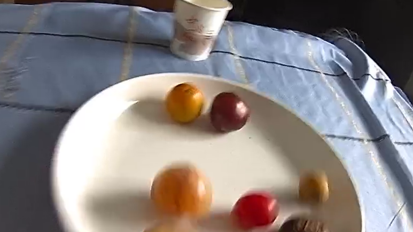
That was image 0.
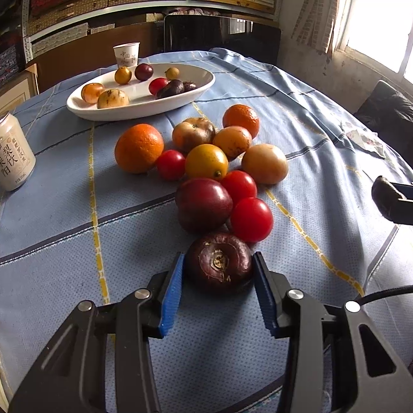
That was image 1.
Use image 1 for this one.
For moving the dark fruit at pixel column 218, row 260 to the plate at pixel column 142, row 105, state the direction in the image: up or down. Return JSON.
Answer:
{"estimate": "up"}
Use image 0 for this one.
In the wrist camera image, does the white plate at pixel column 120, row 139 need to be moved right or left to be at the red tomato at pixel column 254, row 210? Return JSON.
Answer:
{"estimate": "right"}
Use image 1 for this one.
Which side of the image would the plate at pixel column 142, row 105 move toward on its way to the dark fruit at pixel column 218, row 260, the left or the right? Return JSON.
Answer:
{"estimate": "right"}
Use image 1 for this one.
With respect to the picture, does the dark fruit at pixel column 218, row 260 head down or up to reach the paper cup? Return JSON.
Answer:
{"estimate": "up"}
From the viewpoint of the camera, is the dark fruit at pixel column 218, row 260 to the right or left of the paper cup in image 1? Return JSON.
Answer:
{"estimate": "right"}
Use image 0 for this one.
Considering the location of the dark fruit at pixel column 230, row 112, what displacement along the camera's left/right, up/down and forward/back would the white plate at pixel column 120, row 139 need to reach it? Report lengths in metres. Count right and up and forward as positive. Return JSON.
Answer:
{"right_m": 0.097, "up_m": 0.027, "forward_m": 0.032}
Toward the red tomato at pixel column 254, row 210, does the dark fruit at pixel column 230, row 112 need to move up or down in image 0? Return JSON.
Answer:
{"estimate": "down"}
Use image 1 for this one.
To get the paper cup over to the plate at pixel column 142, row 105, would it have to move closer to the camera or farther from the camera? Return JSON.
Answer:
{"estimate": "closer"}
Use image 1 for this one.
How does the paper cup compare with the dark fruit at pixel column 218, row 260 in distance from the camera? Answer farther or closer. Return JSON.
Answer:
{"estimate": "farther"}
